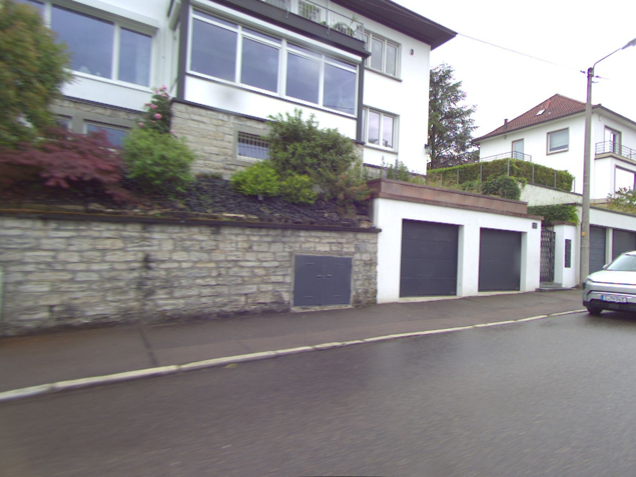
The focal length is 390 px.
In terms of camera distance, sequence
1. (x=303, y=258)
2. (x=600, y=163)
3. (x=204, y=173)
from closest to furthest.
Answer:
(x=303, y=258) → (x=204, y=173) → (x=600, y=163)

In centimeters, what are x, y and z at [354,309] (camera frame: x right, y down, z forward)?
(85, 157, 894)

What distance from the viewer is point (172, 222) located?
7612 millimetres

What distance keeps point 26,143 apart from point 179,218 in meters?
2.72

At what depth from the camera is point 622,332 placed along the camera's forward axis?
6.75m

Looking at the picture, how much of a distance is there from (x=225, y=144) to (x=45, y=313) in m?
6.19

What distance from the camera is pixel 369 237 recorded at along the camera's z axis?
983 cm

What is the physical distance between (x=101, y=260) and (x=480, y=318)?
24.6 feet

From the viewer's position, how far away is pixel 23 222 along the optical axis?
6.53 metres

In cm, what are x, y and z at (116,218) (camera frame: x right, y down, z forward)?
(-354, -33, 716)

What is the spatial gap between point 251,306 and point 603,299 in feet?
26.7

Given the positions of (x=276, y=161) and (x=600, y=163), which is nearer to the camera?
(x=276, y=161)

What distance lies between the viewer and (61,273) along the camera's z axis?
6752 mm

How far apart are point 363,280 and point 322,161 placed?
3.31 m

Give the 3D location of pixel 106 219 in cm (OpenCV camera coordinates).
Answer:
(-366, -31, 708)

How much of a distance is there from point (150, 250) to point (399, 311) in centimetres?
522

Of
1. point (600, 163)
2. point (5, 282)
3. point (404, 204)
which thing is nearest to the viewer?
point (5, 282)

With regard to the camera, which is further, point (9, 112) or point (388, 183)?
point (388, 183)

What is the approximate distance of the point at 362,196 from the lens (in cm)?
1035

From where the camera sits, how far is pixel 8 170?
6.63 m

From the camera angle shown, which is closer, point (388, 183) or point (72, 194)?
point (72, 194)

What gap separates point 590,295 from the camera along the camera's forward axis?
8906 mm

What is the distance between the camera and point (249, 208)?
8550 mm
